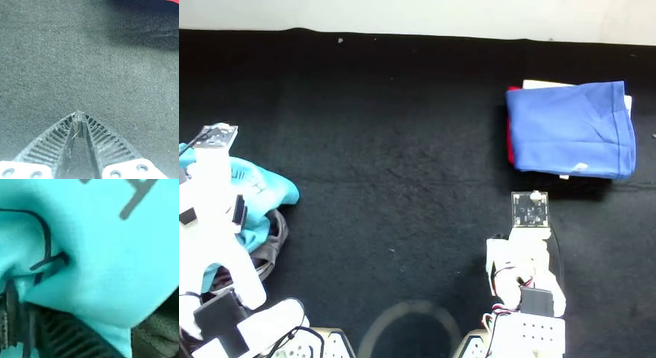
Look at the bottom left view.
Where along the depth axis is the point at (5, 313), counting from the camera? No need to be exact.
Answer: about 5 inches
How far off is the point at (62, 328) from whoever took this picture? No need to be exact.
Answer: about 4 inches
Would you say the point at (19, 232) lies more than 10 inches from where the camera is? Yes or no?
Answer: no
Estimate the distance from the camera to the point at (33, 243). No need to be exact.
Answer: about 5 inches
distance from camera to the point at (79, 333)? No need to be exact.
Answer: about 4 inches
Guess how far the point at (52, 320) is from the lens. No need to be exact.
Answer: about 4 inches
